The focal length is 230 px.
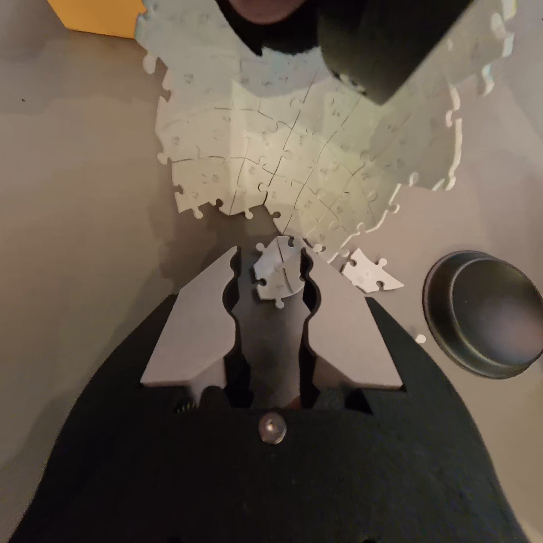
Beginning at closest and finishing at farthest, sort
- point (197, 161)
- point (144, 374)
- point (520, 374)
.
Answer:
point (144, 374) → point (197, 161) → point (520, 374)

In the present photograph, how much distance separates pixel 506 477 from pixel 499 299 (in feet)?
0.361

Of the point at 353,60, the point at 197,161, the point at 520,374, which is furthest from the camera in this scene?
the point at 520,374

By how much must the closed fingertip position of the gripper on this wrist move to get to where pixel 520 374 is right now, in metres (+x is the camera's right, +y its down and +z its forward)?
(0.171, 0.085, 0.004)

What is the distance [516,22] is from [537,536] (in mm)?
475

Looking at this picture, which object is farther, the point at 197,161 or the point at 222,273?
the point at 197,161

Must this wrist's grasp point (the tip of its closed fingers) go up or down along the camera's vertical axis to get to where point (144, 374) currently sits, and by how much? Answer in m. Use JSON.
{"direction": "down", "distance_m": 0.043}

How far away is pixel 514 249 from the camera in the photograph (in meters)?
0.184

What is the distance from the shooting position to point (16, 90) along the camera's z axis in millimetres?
169

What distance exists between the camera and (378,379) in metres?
0.064

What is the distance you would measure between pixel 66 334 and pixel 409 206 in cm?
25.2

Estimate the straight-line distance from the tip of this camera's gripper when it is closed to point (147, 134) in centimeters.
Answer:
13.1

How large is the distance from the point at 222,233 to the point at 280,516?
14.4cm

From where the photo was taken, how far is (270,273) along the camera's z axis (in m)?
0.155

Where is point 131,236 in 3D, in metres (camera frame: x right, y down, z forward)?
(-0.094, -0.023, 0.153)

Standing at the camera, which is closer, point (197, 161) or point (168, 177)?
point (197, 161)

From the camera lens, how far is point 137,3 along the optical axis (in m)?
0.170

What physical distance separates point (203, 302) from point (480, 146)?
278mm

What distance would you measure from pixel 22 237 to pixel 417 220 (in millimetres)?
276

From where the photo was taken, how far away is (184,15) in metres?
0.086

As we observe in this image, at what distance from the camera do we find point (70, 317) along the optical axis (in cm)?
13.6

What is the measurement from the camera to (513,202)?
19.6 centimetres

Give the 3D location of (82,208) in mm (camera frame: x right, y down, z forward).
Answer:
(-127, -42, 153)

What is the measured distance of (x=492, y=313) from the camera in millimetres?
154

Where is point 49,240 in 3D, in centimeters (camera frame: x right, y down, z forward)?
(-14.2, -2.0, 14.6)

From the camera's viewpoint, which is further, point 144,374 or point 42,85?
point 42,85

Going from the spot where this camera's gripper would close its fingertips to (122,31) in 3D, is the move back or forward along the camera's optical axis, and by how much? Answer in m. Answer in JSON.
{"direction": "forward", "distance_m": 0.035}
